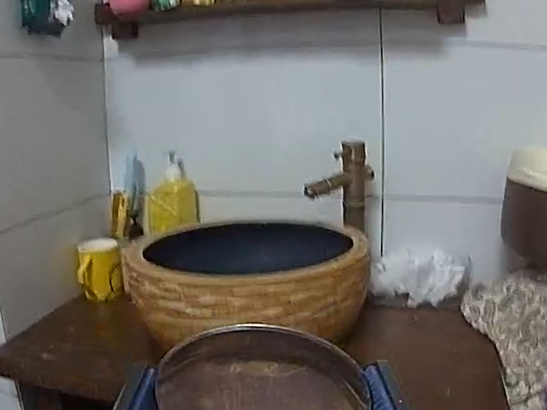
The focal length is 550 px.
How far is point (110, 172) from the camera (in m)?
1.190
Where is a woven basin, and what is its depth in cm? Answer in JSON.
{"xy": [197, 277], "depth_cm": 71.7}
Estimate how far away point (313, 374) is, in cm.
10.8
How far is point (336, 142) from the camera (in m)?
1.049
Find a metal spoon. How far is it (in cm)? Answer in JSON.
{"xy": [262, 398], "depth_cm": 10.9}
